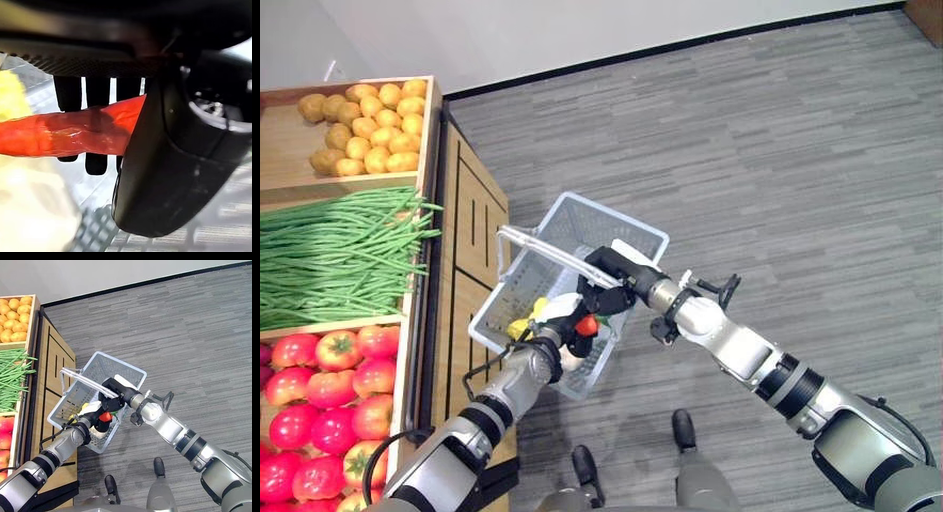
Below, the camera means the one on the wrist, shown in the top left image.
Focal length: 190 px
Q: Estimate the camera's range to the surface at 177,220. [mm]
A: Maybe 70 mm.
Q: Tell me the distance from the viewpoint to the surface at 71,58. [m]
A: It's 0.063 m away.
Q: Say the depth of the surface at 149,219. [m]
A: Somewhere near 0.072 m.
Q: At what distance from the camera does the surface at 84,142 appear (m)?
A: Approximately 0.109 m.
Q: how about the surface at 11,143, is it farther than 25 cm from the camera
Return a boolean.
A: False
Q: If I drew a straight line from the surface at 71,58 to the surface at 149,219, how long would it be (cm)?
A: approx 6.3 cm
